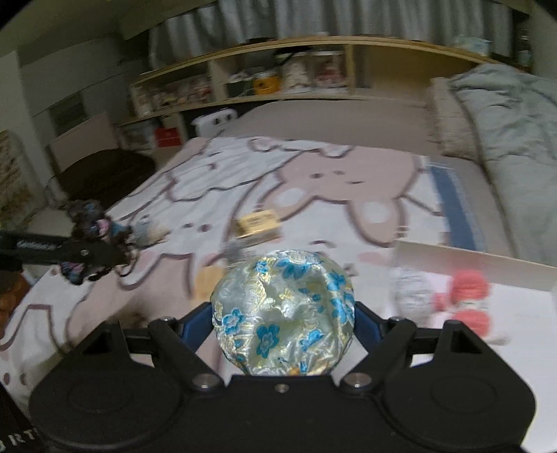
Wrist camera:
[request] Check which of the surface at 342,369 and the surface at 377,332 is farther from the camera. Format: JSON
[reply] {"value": "surface at 342,369"}
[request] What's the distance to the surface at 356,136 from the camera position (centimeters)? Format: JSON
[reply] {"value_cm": 73.3}
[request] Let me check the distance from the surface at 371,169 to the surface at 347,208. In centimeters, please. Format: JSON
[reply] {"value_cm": 15.8}
